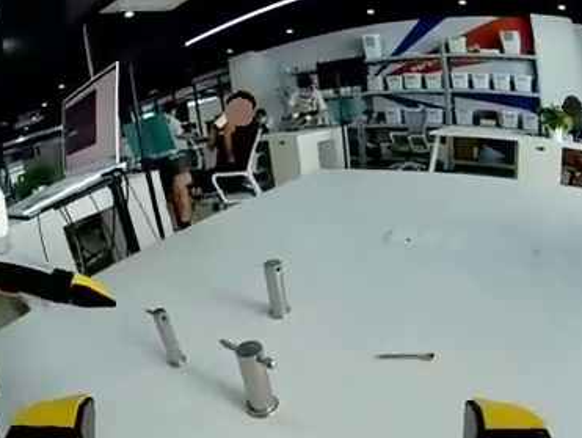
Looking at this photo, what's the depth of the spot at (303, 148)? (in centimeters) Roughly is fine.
351 cm

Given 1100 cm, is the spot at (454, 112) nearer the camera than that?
yes

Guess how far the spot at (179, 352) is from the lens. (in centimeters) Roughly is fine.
29 cm

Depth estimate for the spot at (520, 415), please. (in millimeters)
66 mm

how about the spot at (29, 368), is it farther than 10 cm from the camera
yes

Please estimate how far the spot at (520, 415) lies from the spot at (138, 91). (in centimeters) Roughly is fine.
204 cm

